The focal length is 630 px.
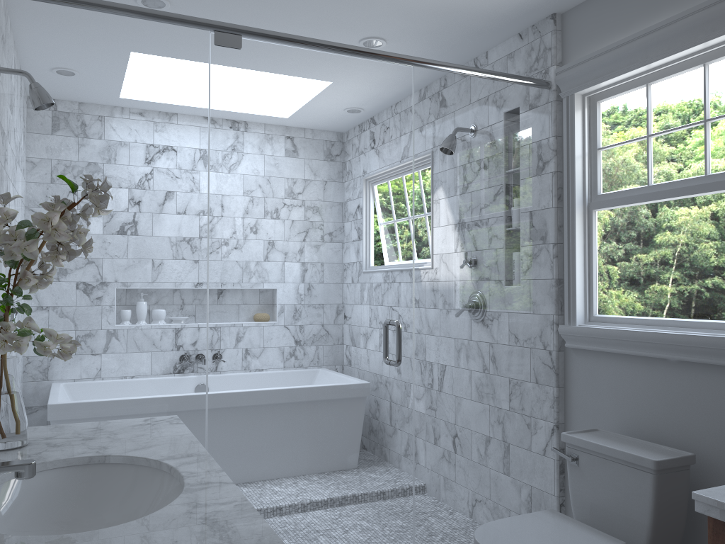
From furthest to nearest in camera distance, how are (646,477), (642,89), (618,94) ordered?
(642,89) > (618,94) > (646,477)

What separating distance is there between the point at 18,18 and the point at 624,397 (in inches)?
247

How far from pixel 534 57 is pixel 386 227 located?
3948 millimetres

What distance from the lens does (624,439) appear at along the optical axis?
2.38 metres

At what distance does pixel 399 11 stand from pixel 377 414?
395 cm

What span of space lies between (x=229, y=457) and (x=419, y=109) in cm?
424

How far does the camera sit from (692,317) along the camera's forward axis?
13013 millimetres

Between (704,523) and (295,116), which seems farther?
(295,116)

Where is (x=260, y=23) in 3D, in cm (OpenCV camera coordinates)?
(-48, -118, 298)

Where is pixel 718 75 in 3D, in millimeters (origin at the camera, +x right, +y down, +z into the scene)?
(7779, -4287, 13701)

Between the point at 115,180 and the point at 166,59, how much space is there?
1.58 metres

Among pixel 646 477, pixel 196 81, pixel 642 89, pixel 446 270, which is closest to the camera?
pixel 646 477

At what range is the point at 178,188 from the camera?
666cm

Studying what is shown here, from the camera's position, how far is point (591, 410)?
2675 millimetres

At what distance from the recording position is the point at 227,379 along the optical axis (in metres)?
5.89

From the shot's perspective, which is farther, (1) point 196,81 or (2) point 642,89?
(2) point 642,89

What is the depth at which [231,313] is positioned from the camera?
20.7 ft

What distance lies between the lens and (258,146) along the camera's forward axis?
7156 mm

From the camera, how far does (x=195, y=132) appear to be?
276 inches

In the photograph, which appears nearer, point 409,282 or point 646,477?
point 646,477

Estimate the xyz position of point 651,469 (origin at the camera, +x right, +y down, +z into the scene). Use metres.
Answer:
(0.96, 0.65, 2.08)

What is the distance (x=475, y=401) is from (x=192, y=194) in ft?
11.9

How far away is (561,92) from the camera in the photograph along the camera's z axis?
9.38ft
